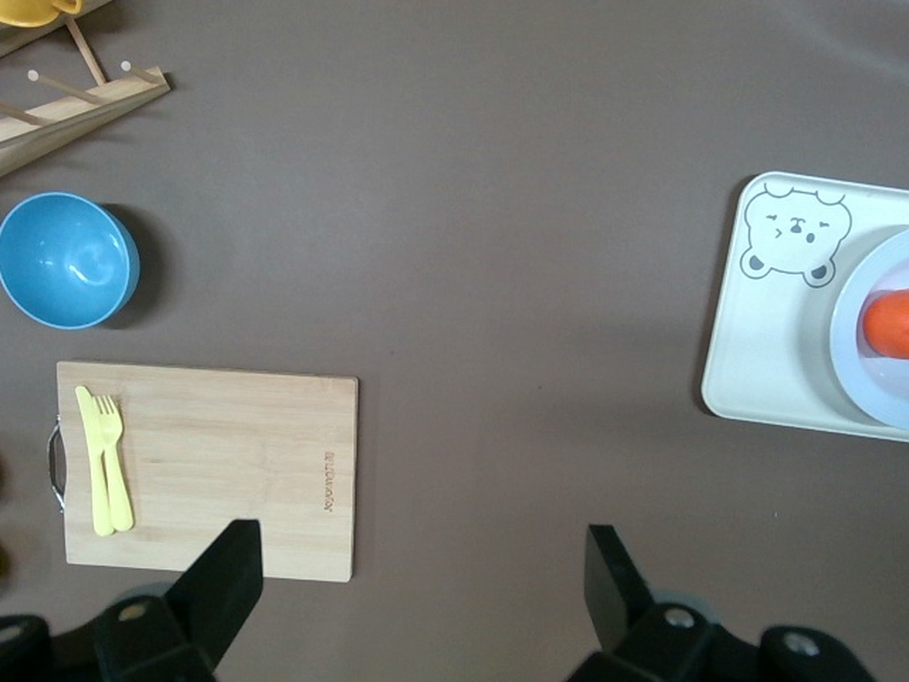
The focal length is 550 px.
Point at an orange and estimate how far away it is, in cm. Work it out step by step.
Position in the image: (885, 323)
Opposite edges: (885, 294), (885, 355)
Size in the image = 355 - 294 = 61 px
Actual size ≈ 6.3 cm
Distance = focal length * actual size / size in the image = 550 * 6.3 / 61 = 56.8 cm
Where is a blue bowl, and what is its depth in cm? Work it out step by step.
Position in the image: (67, 255)
Opposite edges: (69, 193), (69, 328)
Size in the image = 328 - 193 = 135 px
Actual size ≈ 13.6 cm
Distance = focal length * actual size / size in the image = 550 * 13.6 / 135 = 55.4 cm
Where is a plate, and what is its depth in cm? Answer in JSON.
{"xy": [872, 380], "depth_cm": 59.9}
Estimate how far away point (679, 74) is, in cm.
56.4
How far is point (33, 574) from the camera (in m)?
0.645
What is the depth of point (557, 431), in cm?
61.5
